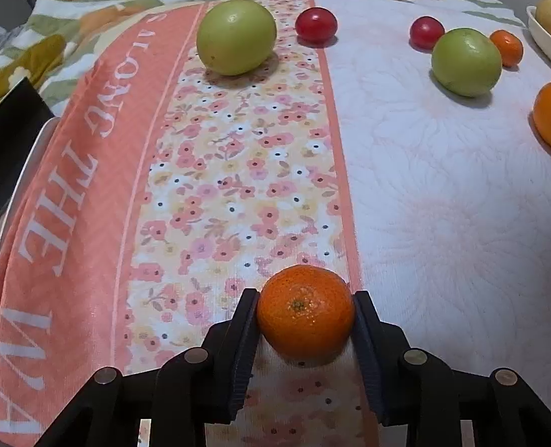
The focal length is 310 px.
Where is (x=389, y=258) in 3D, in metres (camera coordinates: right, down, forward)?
(0.051, 0.016, 0.133)

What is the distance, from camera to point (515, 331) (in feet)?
0.356

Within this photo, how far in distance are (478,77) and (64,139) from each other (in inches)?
10.34

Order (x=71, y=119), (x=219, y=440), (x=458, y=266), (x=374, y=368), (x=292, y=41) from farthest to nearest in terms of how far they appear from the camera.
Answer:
(x=292, y=41) > (x=71, y=119) > (x=458, y=266) > (x=219, y=440) > (x=374, y=368)

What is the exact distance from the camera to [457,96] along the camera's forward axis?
0.180 metres

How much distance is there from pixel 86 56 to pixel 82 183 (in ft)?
1.986

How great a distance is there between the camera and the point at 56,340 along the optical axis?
113 millimetres

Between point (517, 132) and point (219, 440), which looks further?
point (517, 132)

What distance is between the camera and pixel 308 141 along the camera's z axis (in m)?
0.167

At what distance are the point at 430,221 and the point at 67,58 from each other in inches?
34.50

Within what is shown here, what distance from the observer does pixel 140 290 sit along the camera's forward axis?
5.31 inches

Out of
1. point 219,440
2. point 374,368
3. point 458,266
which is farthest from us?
point 458,266

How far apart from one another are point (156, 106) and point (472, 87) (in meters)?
0.215

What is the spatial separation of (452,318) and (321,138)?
4.58 inches

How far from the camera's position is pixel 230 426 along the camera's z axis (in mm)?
105

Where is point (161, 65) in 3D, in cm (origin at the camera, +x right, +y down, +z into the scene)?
(-9.4, -12.5, 21.3)

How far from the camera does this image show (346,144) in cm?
16.4

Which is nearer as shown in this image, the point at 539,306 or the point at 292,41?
the point at 539,306

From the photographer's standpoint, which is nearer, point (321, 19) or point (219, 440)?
point (219, 440)

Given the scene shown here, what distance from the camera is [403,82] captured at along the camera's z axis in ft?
0.614

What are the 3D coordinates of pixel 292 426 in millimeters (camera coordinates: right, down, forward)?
(5, 80, 104)

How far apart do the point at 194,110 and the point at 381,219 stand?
13.2cm

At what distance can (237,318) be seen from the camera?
0.099 meters
